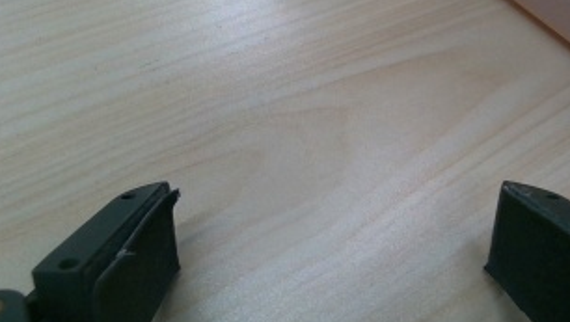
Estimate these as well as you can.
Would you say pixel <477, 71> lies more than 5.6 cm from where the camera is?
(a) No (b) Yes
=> b
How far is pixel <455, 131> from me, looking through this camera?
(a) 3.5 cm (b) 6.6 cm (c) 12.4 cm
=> c
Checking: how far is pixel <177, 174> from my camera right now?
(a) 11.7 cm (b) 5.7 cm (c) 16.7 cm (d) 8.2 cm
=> a
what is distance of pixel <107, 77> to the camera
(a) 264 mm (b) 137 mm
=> b
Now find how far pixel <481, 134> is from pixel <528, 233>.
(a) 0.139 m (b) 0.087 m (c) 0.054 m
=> c
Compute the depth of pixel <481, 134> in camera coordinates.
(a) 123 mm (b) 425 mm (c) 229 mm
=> a
